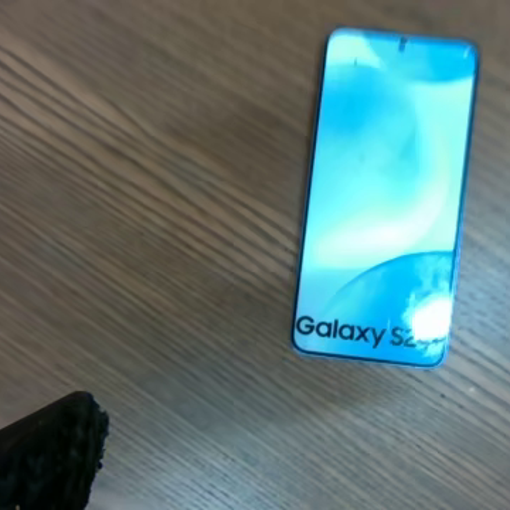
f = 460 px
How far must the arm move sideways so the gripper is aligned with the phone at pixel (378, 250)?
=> 3 centimeters to the right
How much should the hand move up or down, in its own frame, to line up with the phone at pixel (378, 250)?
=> 2 centimeters down
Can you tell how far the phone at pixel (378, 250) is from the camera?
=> 22 centimeters
